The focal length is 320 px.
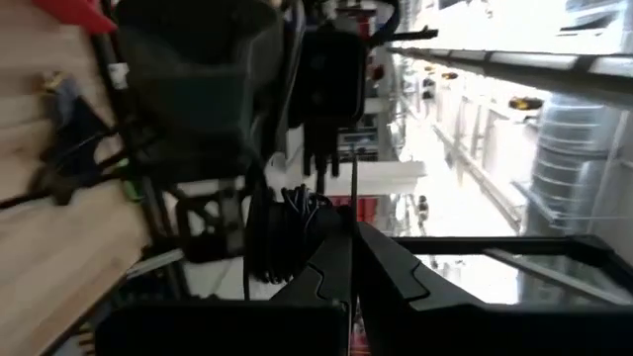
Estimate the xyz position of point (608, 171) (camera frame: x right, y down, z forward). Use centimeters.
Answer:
(203.3, -6.3, 221.6)

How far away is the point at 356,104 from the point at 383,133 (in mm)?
6012

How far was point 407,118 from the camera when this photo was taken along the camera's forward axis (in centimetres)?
586.3

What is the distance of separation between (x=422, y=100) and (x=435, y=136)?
27.72 inches

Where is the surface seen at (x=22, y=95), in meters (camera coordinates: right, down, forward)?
(-0.477, -0.137, 0.510)

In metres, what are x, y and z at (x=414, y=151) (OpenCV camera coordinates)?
(1.797, -0.538, 5.965)

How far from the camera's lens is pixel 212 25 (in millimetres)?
102

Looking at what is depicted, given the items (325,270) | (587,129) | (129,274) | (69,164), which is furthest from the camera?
(587,129)

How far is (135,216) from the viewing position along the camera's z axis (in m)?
0.759

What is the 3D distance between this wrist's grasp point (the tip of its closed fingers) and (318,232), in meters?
0.013

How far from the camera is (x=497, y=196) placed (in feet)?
12.475

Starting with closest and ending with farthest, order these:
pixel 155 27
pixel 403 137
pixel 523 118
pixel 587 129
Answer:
pixel 155 27
pixel 587 129
pixel 523 118
pixel 403 137

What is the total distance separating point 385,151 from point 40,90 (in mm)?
5802

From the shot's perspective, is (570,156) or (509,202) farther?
(509,202)

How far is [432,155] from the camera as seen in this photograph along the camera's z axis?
589.9 cm

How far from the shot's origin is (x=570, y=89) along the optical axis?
1.645 metres

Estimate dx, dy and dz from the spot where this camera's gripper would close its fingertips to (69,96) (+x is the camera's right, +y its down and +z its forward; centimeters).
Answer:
(-44.2, -16.5, 44.0)

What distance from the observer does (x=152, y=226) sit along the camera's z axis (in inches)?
31.71

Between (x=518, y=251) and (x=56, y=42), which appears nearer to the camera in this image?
(x=56, y=42)

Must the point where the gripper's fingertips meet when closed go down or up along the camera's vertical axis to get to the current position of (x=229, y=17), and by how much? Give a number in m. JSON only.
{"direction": "up", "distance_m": 0.072}

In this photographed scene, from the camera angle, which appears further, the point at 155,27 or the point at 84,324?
the point at 84,324

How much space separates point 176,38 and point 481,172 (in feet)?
15.562

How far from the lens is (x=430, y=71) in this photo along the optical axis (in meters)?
5.639

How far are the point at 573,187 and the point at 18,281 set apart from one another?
2.957 meters

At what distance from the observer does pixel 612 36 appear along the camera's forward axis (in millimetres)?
1906

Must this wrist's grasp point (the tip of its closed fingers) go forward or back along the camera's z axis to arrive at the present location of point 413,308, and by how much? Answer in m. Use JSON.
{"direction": "back", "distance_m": 0.056}

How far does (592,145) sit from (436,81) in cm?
378.2
